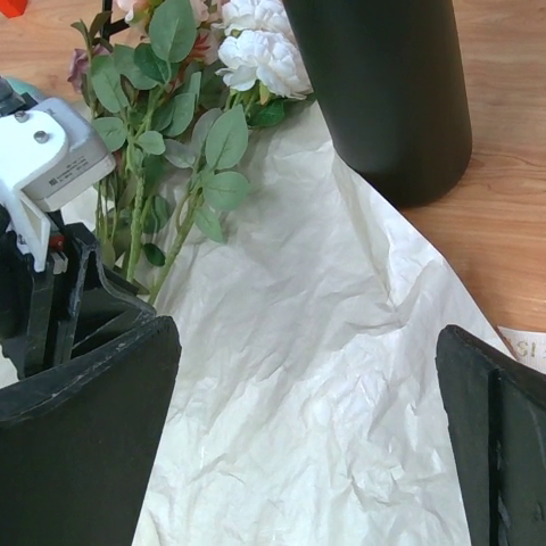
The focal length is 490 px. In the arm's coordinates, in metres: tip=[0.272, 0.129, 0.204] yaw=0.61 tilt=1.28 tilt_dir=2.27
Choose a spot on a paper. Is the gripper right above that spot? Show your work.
Paper: at (304, 460)
Where the gripper would land: (393, 400)
Error right in the image ≈ -0.061 m
Error up in the image ≈ -0.034 m
Image right, in the arm's axes = (cos(yaw), sin(yaw)) = (cos(0.61), sin(0.61)) = (0.820, 0.573)
Image up, in the arm's axes = (-sin(yaw), cos(yaw)) = (-0.573, 0.820)
Move = error right * image right + error up * image up = -0.061 * (0.820, 0.573) + (-0.034) * (-0.573, 0.820) = (-0.031, -0.063) m
Goal = tip + move = (0.272, 0.129) + (-0.031, -0.063) = (0.241, 0.066) m
Distance to move = sqrt((-0.031)^2 + (-0.063)^2) = 0.070 m
Lined up (within 0.02 m)? 0.070 >= 0.02, so no
